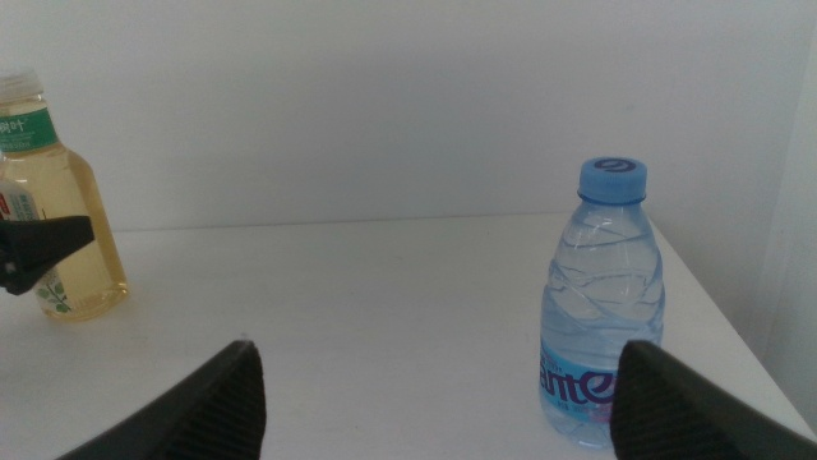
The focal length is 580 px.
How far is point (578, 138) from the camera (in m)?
0.602
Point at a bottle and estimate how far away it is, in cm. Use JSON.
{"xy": [603, 298], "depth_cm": 28.9}
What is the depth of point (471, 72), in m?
0.576
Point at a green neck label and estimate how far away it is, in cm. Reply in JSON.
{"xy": [27, 129], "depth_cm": 43.6}
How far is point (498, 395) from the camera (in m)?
0.380
